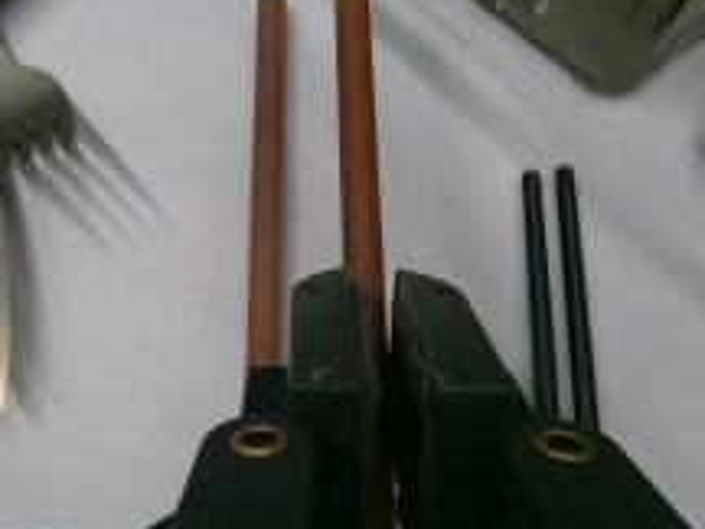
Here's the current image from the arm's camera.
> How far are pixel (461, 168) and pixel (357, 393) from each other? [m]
0.117 m
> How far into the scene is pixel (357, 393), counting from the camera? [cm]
7.3 cm
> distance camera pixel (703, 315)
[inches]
6.5 in
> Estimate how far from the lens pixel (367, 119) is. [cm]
10.8 cm
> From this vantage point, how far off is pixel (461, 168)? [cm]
18.1 cm
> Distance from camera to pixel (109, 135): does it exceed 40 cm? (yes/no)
no
